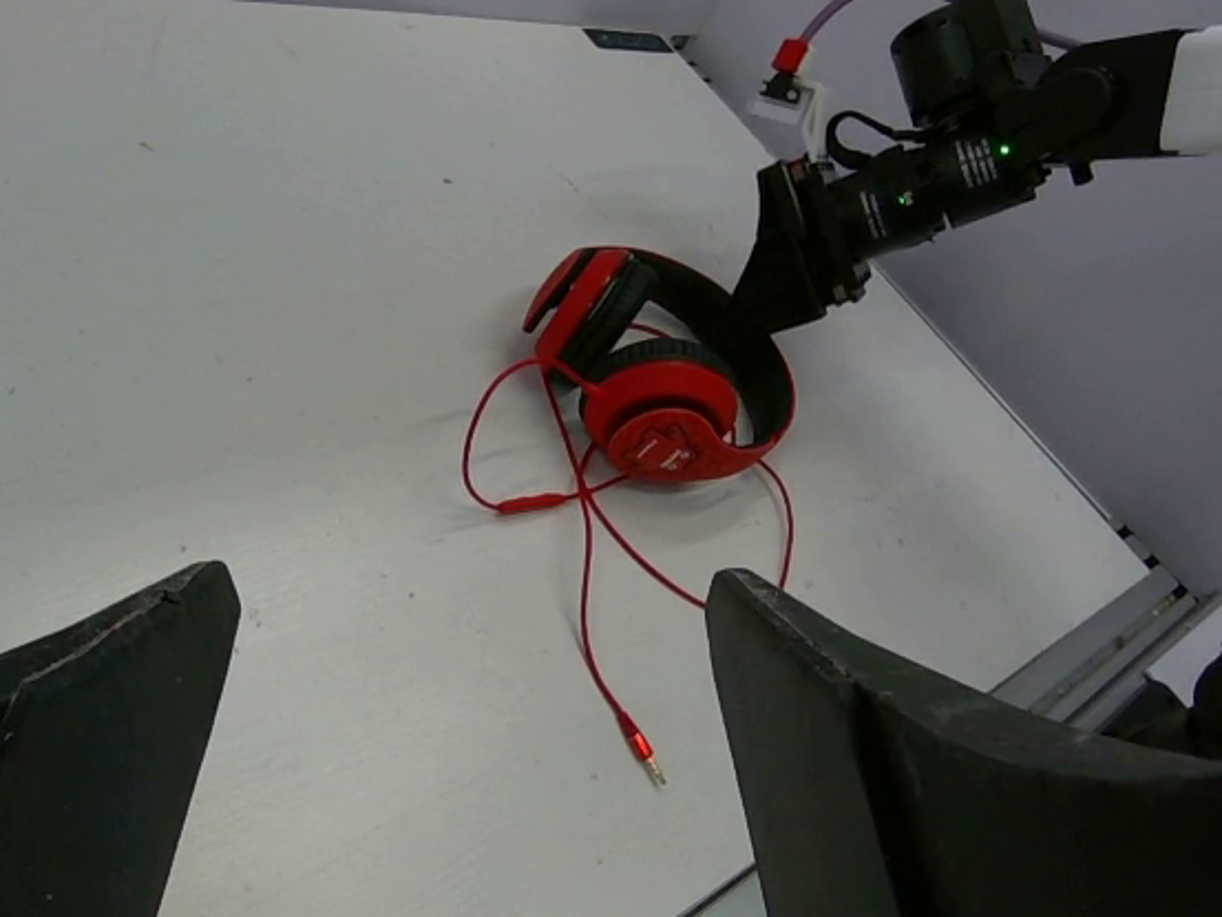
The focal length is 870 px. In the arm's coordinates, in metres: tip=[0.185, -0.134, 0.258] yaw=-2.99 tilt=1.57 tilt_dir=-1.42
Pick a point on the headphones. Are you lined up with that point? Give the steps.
Headphones: at (659, 418)
Spot straight below the gripper: (255, 908)
Error right in the image ≈ 0.161 m
Error up in the image ≈ 0.241 m
Image right, in the arm's axes = (cos(yaw), sin(yaw)) = (cos(-2.99), sin(-2.99)) = (-0.989, -0.151)
Image up, in the arm's axes = (-sin(yaw), cos(yaw)) = (0.151, -0.989)
Move = error right × image right + error up × image up = 0.161 × (-0.989, -0.151) + 0.241 × (0.151, -0.989) = (-0.123, -0.263) m
Goal = tip + move = (0.185, -0.134) + (-0.123, -0.263) = (0.062, -0.397) m
Length of the move = √((-0.123)² + (-0.263)²) = 0.290 m
Lined up (within 0.02 m)? 0.290 ≥ 0.02, so no
